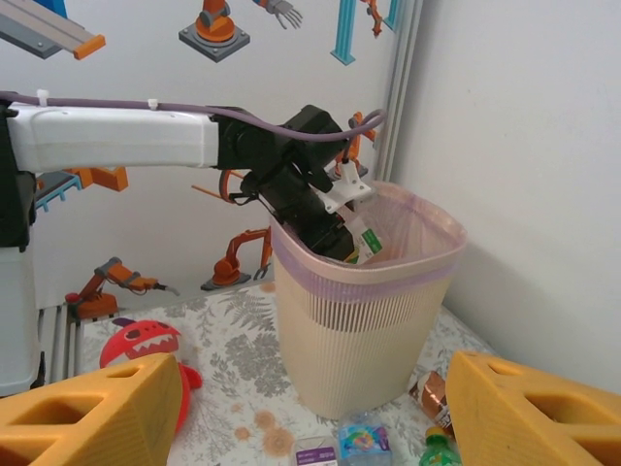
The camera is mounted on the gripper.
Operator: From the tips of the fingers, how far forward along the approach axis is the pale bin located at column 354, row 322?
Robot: 12.4 inches
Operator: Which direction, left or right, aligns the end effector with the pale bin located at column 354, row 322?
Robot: right
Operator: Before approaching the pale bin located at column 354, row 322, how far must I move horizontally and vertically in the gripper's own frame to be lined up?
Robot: right 2.1 inches, then down 9.6 inches
